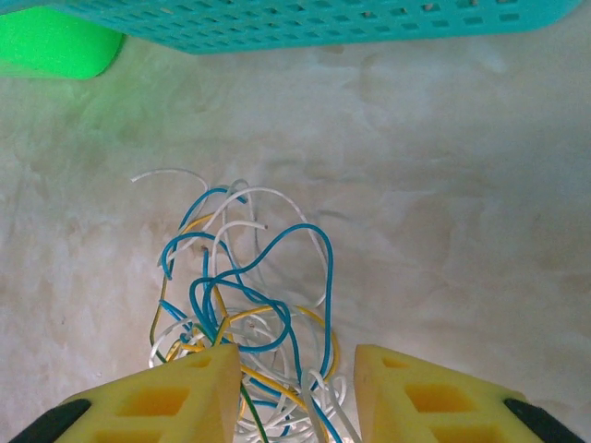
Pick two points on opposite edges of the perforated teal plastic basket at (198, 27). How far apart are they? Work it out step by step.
True size ≈ 18.1 cm
Edge pixels: (106, 26), (542, 26)
Apparent size = 542 − 106 = 436 px
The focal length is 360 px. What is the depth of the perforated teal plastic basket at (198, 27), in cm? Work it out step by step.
Depth = focal length × true size ÷ apparent size = 360 × 18.1 ÷ 436 = 14.9 cm
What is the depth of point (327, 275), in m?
0.155
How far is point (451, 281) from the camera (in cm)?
13.0
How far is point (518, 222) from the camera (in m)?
0.122
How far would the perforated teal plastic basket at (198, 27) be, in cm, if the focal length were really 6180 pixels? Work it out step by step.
Depth = focal length × true size ÷ apparent size = 6180 × 18.1 ÷ 436 = 256.6 cm
